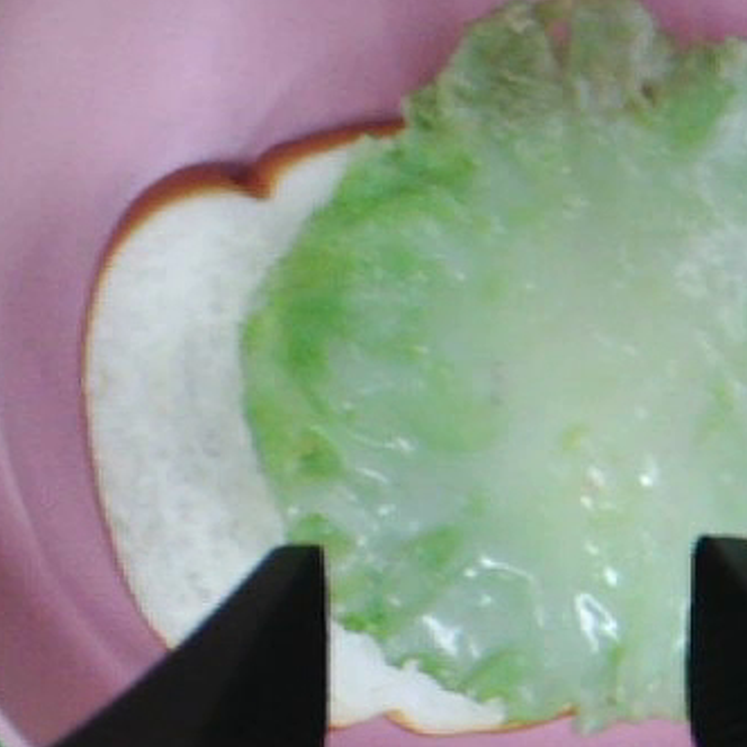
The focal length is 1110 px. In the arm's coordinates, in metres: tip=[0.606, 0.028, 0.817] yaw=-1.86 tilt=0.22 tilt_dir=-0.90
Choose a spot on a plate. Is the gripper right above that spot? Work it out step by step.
Plate: at (145, 7)
Going straight down, the gripper lands at: (454, 467)
Offset right in the image: about -0.048 m
Offset up in the image: about 0.070 m
Image right, in the arm's axes = (cos(yaw), sin(yaw)) = (cos(-1.86), sin(-1.86)) = (-0.285, -0.958)
Image up, in the arm's axes = (-sin(yaw), cos(yaw)) = (0.958, -0.285)
Move = offset right * image right + offset up * image up = -0.048 * (-0.285, -0.958) + 0.070 * (0.958, -0.285) = (0.081, 0.026) m
Target = tip + move = (0.606, 0.028) + (0.081, 0.026) = (0.687, 0.054) m
Length of the move = sqrt(0.081^2 + 0.026^2) = 0.085 m
Lined up (within 0.02 m)? 0.085 >= 0.02, so no
